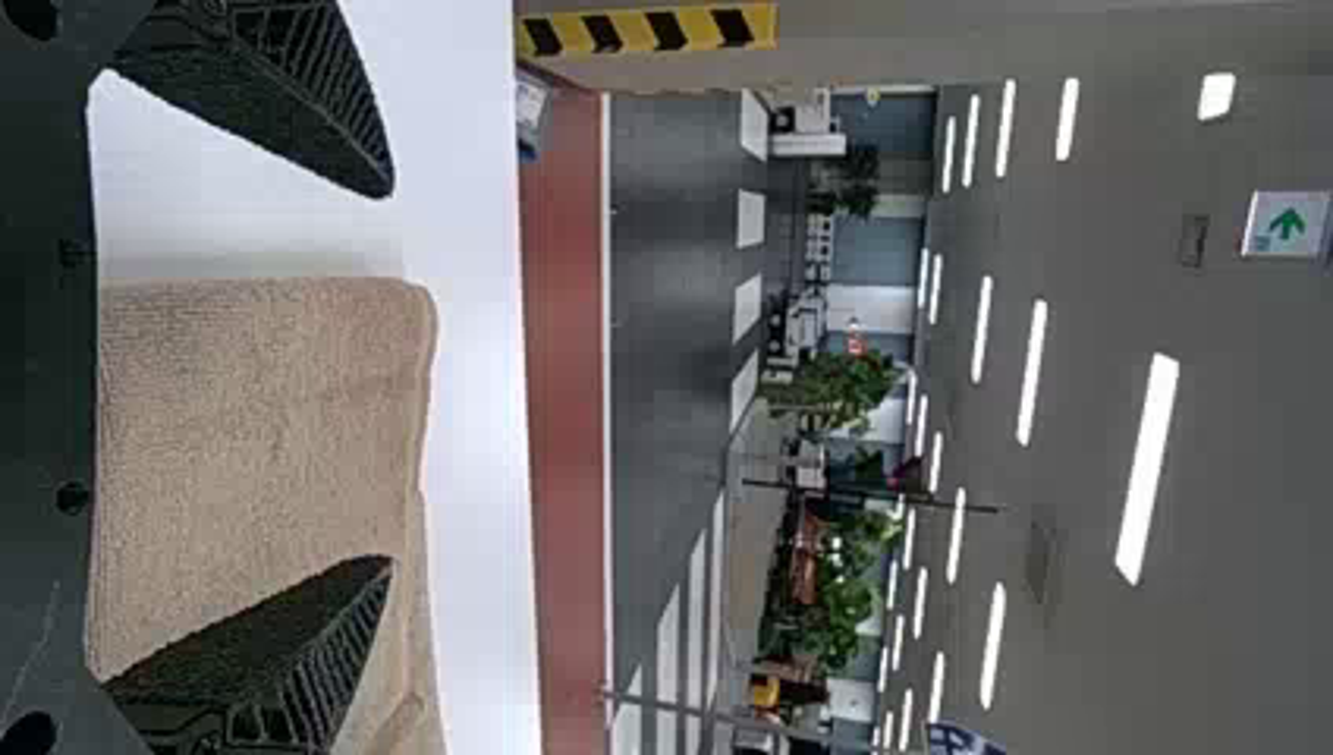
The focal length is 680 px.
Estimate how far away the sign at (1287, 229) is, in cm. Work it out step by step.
True span ≈ 21.7 cm
Edge pixels: (1287, 193), (1287, 256)
Span in the image = 256 - 193 = 63 px
Depth = focal length * true span / span in the image = 680 * 21.7 / 63 = 234.2 cm
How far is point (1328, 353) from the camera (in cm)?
237.8
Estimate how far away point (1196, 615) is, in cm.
306.9
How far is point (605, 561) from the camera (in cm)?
351.0
